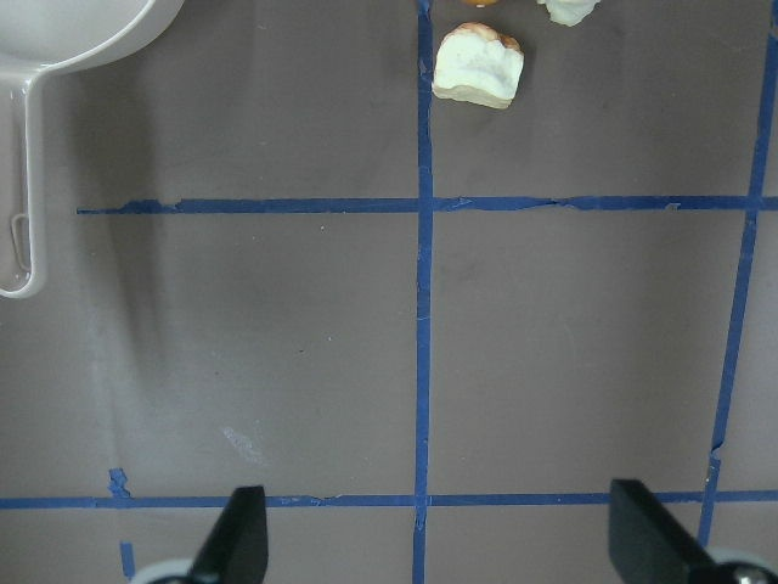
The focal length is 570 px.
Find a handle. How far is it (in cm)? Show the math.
Pixel: (22, 268)
Endpoints: (22, 73), (22, 297)
Apparent span = 297 - 73 = 224 px
True span: about 14.2 cm
Distance from the camera = focal length * true span / apparent span = 570 * 14.2 / 224 = 36.1 cm
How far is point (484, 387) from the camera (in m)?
0.382
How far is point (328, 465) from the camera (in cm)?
39.0
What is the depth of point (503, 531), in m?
0.397
